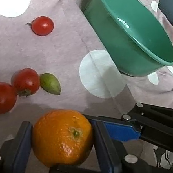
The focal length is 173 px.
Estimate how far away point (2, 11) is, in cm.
22.6
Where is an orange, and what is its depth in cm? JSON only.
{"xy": [62, 137], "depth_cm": 9.9}
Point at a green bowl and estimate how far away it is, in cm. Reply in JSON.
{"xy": [132, 56], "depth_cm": 24.5}
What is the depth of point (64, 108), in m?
0.196
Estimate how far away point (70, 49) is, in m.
0.241
